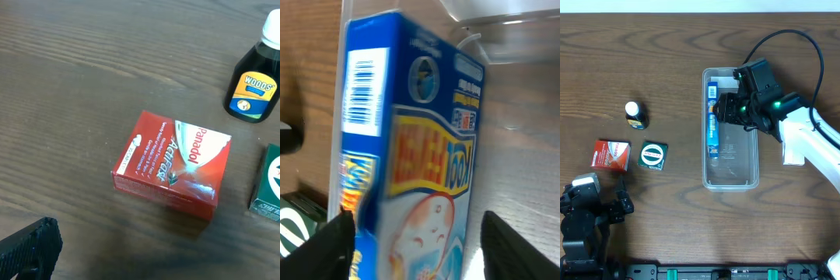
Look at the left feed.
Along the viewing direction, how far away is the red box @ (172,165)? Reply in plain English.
From the viewpoint of this photo, the red box @ (172,165) is 20.6 centimetres away.

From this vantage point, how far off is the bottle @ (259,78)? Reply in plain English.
The bottle @ (259,78) sits 23.6 centimetres from the camera.

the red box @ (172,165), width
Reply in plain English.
For the red box @ (172,165), the width is 8.3 centimetres.

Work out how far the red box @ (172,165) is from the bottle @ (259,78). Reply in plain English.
The direct distance between the red box @ (172,165) and the bottle @ (259,78) works out to 11.7 centimetres.

